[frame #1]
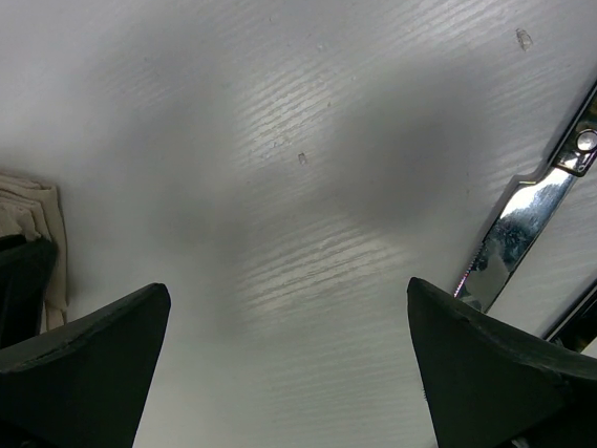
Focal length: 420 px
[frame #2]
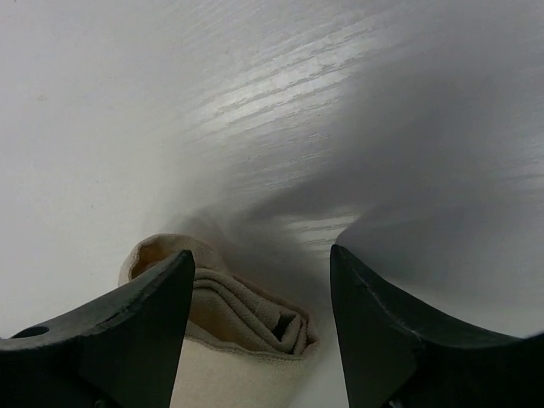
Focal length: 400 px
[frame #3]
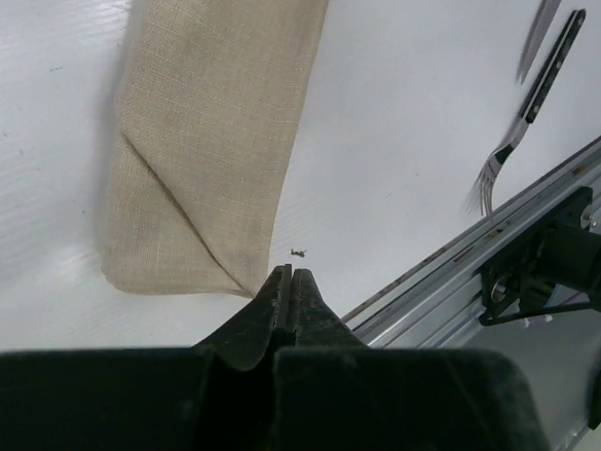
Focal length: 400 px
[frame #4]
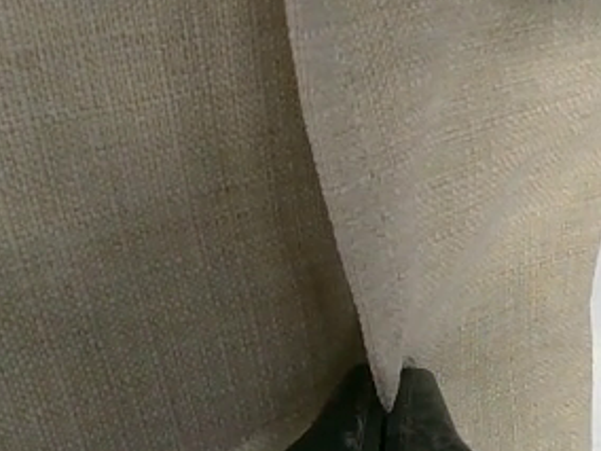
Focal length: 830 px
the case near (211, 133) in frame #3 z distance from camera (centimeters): 20.1
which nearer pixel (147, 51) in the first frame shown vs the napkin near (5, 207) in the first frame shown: pixel (147, 51) in the first frame shown
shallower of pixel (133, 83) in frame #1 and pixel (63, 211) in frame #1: pixel (133, 83) in frame #1
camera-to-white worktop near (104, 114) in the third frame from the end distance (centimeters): 17.1
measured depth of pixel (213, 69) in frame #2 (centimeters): 13.9
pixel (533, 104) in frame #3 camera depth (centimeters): 35.0
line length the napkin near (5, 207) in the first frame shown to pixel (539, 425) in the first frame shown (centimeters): 24.6
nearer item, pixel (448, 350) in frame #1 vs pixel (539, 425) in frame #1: pixel (539, 425) in frame #1
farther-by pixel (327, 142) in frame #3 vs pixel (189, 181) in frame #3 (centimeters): 5.4
